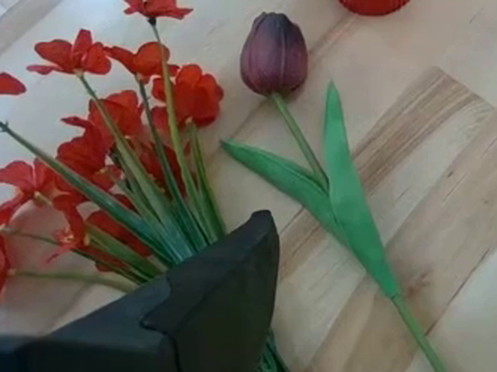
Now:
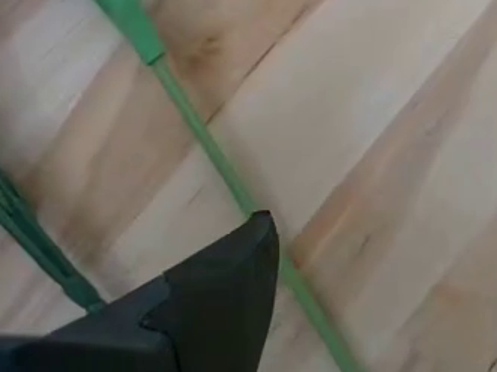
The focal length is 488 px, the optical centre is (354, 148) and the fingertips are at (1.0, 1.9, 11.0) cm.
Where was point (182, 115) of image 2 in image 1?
[410, 331]
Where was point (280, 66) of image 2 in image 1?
[473, 293]
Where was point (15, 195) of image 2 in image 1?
out of view
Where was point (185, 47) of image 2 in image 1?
[406, 281]
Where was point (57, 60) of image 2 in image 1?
[322, 291]
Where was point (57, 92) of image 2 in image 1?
[322, 313]
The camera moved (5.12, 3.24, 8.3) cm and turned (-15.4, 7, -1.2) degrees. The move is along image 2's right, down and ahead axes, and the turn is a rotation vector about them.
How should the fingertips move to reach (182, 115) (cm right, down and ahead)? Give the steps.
Match in image 1: (410, 331)
Lens distortion: small
Corrected for the turn = (410, 331) rotated by (15.4, -7, 1.2) degrees = (346, 192)
Parallax in x = 346 - 182 = 164 px
Pixels from centre = 346 - 354 = -8 px
Depth = (focal length * move right - pixels from centre * move ahead) / parallax = (488 * 5.12 - (-8) * 8.3) / 164 = (2498.56 - (-66.4)) / 164 = 2564.96 / 164 = 15.6 cm
Right of the camera = (x - centre x) * depth / focal length = (182 - 354) * 15.6 / 488 = -5.5 cm
Down from the camera = (y - centre y) * depth / focal length = (115 - 148) * 15.6 / 488 = -1.1 cm
Offset = (right, down, depth) - fingertips = (-5.5, -1.1, 15.6) - (1.0, 1.9, 11.0) = (-6.5, -3.0, 4.6) cm
Between the fingers? no
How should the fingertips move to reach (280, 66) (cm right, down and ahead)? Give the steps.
Match in image 1: (473, 293)
Lens distortion: small
Corrected for the turn = (473, 293) rotated by (15.4, -7, 1.2) degrees = (406, 158)
Parallax in x = 406 - 280 = 126 px
Pixels from centre = 406 - 354 = 52 px
Depth = (focal length * move right - pixels from centre * move ahead) / parallax = (488 * 5.12 - 52 * 8.3) / 126 = (2498.56 - 431.6) / 126 = 2066.96 / 126 = 16.4 cm
Right of the camera = (x - centre x) * depth / focal length = (280 - 354) * 16.4 / 488 = -2.5 cm
Down from the camera = (y - centre y) * depth / focal length = (66 - 148) * 16.4 / 488 = -2.8 cm
Offset = (right, down, depth) - fingertips = (-2.5, -2.8, 16.4) - (1.0, 1.9, 11.0) = (-3.5, -4.7, 5.4) cm
Between the fingers? no
